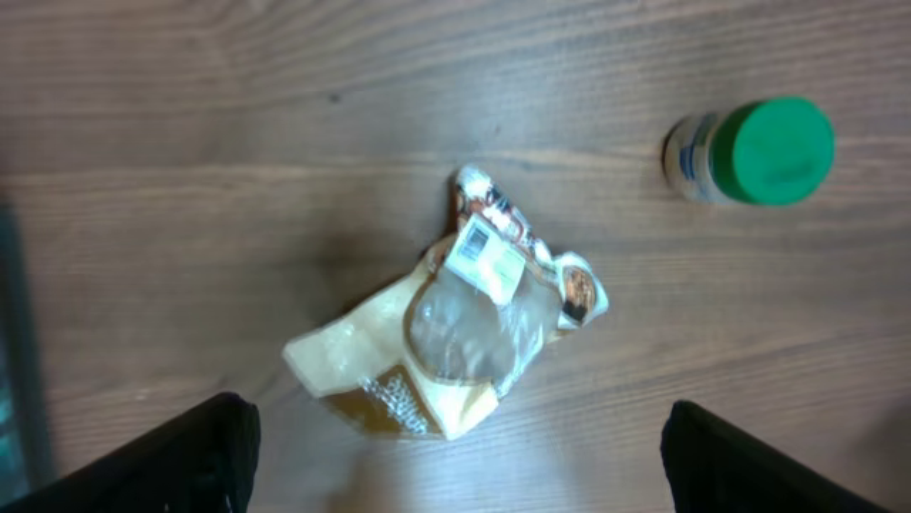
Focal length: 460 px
Someone who gets it wrong says the ribbed green lid is on which side of the gripper in the camera view, right or left? Answer in JSON. Answer: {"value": "left"}
A cursor meant for the ribbed green lid was placed on the snack packet at pixel 413,365 by mistake. Which direction, as seen in this photo, corrects it: right or left? Answer in JSON. Answer: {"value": "right"}
